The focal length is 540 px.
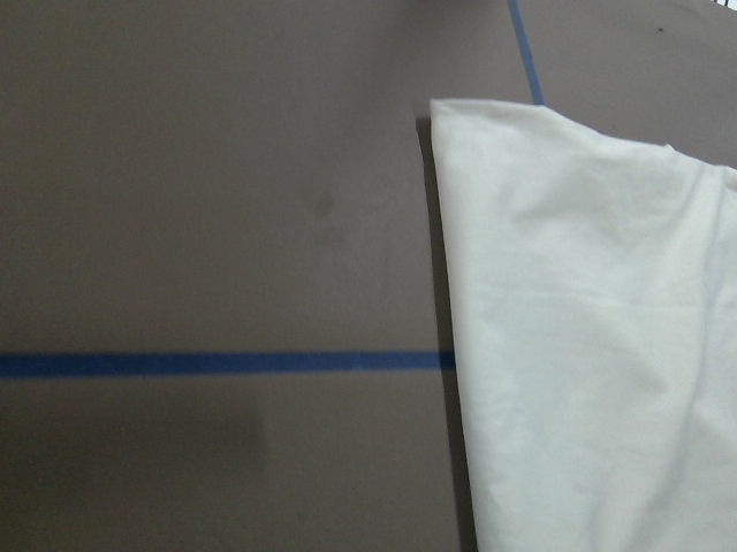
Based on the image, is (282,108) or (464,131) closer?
(282,108)

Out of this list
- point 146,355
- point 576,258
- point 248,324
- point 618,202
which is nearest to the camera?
point 146,355

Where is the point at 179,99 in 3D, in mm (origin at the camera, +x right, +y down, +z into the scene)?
(-97, -92, 275)

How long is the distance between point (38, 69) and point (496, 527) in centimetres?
30.3

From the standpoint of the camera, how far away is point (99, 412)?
0.208 metres

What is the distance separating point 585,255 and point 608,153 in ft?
0.345

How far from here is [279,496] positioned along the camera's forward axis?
222mm

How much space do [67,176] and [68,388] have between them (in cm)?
9.5

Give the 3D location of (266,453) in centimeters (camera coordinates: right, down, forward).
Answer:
(-4.3, 7.4, 22.6)

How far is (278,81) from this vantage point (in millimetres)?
304

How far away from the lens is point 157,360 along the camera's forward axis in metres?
0.222

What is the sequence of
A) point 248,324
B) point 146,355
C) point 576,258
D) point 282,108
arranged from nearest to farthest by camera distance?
point 146,355, point 248,324, point 282,108, point 576,258

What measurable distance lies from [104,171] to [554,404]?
0.253 meters

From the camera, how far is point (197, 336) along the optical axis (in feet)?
0.767

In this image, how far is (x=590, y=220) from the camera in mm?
352

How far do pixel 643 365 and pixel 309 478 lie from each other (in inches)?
8.64

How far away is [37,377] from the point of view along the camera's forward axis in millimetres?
203

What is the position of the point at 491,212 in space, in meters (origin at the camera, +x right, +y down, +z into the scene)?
(0.073, -0.040, 0.322)

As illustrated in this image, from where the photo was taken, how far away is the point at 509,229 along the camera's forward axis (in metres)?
0.322

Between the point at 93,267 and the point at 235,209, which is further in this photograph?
the point at 235,209

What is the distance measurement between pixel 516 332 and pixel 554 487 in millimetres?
80

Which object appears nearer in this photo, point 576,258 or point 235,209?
point 235,209

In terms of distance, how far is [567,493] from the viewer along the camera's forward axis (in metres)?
0.267
